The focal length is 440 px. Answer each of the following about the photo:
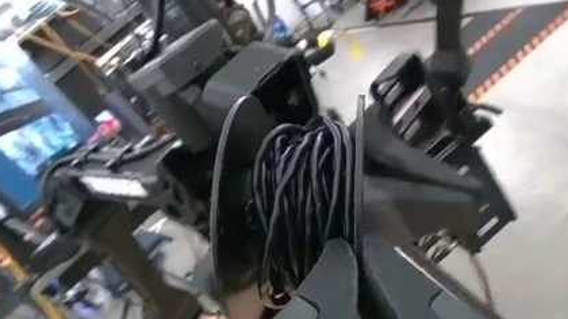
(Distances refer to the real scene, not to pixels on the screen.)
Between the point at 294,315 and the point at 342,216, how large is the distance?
52 mm

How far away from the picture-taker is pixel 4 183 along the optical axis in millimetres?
944

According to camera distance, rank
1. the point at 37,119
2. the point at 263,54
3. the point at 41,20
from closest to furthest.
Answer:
the point at 263,54, the point at 37,119, the point at 41,20

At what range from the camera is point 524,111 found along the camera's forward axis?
78.39 inches

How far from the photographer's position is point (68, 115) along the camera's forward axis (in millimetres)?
1421

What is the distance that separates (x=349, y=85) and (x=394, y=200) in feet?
12.429

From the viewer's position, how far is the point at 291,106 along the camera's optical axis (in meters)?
0.240

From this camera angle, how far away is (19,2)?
172.13 inches

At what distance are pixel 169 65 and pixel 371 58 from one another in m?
4.009

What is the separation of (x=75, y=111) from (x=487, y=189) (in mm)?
1290

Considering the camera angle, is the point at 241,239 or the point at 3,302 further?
the point at 3,302

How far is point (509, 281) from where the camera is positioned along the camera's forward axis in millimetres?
1339

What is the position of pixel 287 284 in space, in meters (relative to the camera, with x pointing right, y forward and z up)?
(0.001, 0.126, -0.036)

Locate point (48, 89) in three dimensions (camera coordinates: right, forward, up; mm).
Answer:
(-721, 1413, 212)

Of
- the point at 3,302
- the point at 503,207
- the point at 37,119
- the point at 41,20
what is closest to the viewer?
the point at 503,207

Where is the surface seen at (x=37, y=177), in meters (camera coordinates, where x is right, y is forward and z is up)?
(-0.567, 1.054, -0.044)

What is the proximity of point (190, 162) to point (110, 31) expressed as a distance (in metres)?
4.980

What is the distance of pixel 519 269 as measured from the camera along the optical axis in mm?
1349

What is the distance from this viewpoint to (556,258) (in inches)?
50.77

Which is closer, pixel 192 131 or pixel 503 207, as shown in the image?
pixel 192 131

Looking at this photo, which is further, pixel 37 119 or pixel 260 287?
pixel 37 119

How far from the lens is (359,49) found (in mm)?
4595

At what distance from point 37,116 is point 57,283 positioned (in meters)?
0.467
